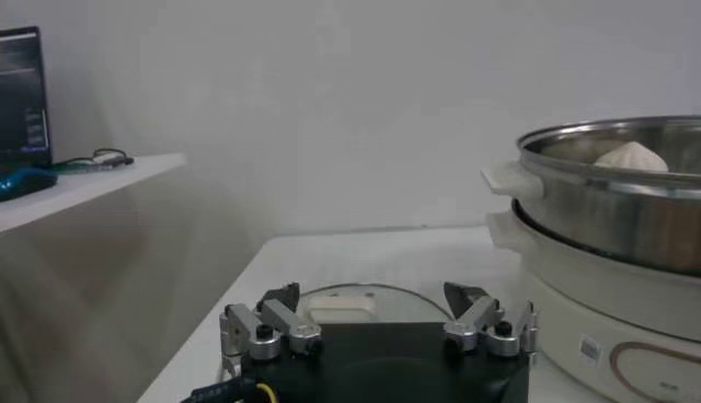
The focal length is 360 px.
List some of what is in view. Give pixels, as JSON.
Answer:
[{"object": "cover", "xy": [362, 297]}]

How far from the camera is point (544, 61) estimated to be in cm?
62.4

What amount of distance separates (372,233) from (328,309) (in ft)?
1.190

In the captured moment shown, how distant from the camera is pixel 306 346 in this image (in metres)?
0.164

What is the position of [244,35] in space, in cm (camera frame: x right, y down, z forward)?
(-20.7, -32.1, 67.8)

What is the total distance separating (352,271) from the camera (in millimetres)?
610

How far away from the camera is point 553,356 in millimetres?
359

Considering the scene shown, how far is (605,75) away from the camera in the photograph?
619 mm

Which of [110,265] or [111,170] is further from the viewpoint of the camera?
[110,265]

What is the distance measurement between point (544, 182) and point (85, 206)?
37.59 inches

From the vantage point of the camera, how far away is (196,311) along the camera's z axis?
2.934ft

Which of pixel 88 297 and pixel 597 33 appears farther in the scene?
pixel 88 297

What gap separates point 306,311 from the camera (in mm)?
406

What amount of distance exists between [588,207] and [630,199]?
3.2 centimetres

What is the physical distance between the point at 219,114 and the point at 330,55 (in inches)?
10.07

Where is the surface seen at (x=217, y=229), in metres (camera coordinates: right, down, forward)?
(-0.309, 0.055, 0.814)

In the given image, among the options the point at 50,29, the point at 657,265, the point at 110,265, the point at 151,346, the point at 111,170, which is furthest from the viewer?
the point at 151,346

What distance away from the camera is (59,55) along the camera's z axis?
28.94 inches
